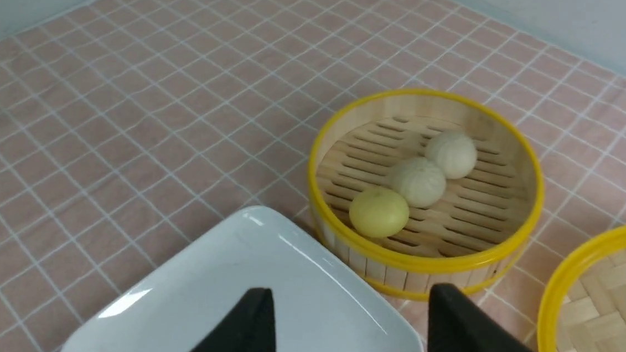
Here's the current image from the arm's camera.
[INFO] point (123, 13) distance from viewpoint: 80.6 centimeters.
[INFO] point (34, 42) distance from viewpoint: 76.3 centimeters.
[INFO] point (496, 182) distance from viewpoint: 50.7 centimeters.
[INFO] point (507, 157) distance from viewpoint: 51.8 centimeters.
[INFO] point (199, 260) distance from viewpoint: 48.8 centimeters.
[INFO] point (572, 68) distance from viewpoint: 66.2 centimeters.
